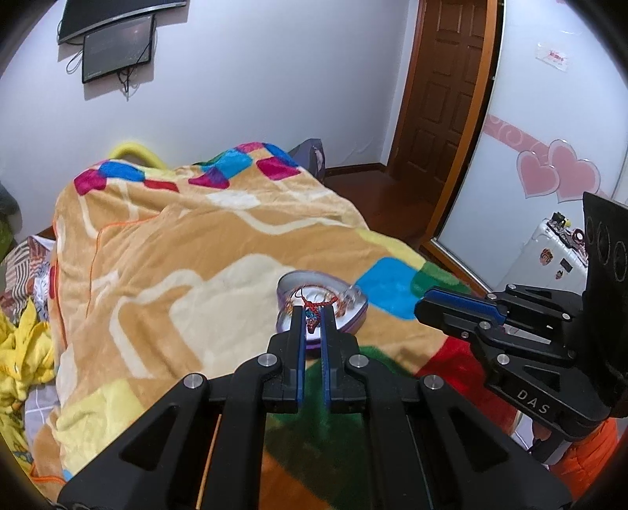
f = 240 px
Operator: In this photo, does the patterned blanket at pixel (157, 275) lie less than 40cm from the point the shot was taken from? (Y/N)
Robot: Y
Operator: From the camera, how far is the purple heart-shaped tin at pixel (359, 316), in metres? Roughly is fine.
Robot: 0.24m from the camera.
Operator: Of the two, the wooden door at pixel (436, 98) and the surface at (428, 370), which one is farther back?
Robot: The wooden door at pixel (436, 98), it's more distant.
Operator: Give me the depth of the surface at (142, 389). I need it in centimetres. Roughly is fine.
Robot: Estimated at 14cm.
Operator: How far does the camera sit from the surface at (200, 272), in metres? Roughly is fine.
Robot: It's roughly 0.28m from the lens.
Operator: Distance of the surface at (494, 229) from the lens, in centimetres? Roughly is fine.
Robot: Close to 92cm.
